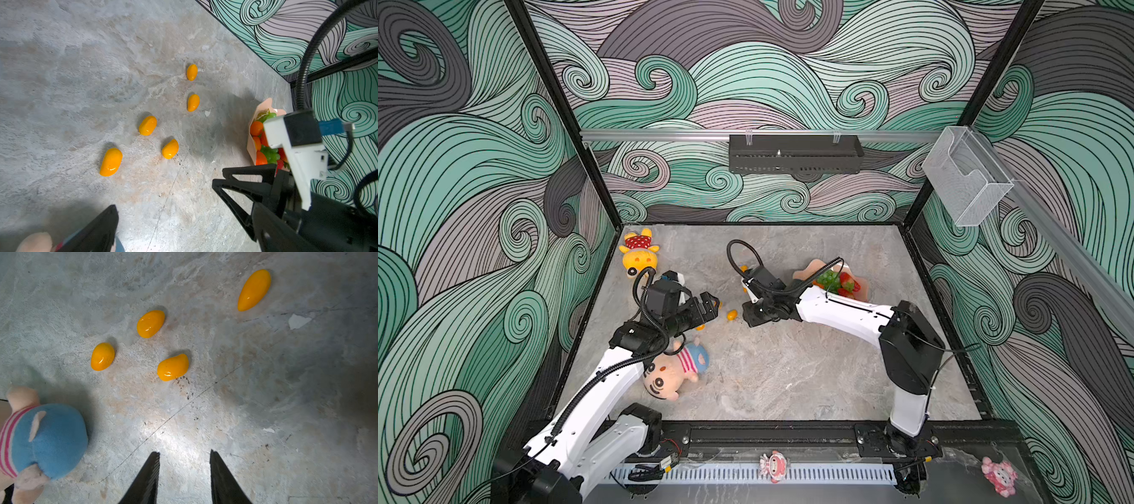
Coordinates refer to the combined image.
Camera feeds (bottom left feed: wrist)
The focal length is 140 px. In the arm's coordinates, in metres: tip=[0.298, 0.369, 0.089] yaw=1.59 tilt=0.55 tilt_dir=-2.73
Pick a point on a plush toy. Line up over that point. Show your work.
Plush toy: at (39, 439)
Going straight down, the gripper lands at: (197, 425)
Offset right in the image ~ -0.159 m
Offset up in the image ~ -0.009 m
Image right, in the arm's axes = (cos(yaw), sin(yaw)) = (cos(1.59), sin(1.59)) = (-0.019, 1.000)
Image up, in the arm's axes = (-sin(yaw), cos(yaw)) = (-1.000, -0.019)
Move = offset right * image right + offset up * image up = -0.159 * (-0.019, 1.000) + (-0.009) * (-1.000, -0.019) = (0.012, -0.159) m
New position = tip + move = (0.298, 0.369) + (0.012, -0.159) = (0.310, 0.210) m
Length of the move = sqrt(0.012**2 + (-0.159)**2) = 0.159 m
Lined up before the move (within 0.02 m)? 0.159 >= 0.02, so no
